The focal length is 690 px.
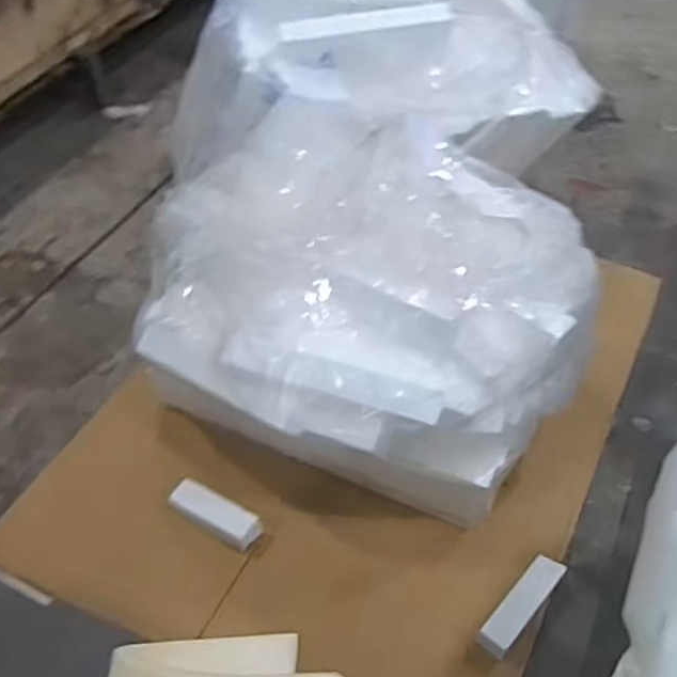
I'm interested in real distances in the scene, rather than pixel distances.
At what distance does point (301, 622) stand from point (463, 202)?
102.6cm

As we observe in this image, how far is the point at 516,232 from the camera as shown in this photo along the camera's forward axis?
4.538ft

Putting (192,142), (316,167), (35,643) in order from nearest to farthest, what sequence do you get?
1. (35,643)
2. (316,167)
3. (192,142)

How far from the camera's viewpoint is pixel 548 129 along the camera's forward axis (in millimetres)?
1974

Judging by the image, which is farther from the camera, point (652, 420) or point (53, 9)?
point (53, 9)

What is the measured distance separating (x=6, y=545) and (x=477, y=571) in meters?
1.071

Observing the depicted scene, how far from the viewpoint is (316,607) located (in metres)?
1.605

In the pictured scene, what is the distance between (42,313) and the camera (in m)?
2.025

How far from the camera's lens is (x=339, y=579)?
1640mm

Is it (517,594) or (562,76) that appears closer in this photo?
(517,594)

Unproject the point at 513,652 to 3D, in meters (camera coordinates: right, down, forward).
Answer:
(0.367, 0.659, 1.332)

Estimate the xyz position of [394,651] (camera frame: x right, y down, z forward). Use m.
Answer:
(0.131, 0.733, 1.510)

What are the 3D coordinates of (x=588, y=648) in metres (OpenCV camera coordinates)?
(0.527, 0.649, 1.317)

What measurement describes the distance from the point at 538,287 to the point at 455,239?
0.617 ft

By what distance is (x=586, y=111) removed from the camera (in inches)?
76.49

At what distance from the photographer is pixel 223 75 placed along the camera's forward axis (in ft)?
6.615

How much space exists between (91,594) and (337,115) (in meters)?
1.269

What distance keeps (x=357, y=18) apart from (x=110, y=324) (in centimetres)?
105.1

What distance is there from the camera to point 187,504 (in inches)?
63.00

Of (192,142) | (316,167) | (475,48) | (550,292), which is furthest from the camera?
(192,142)

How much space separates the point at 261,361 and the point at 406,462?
20.49 inches

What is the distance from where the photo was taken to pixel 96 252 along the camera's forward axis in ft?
7.757
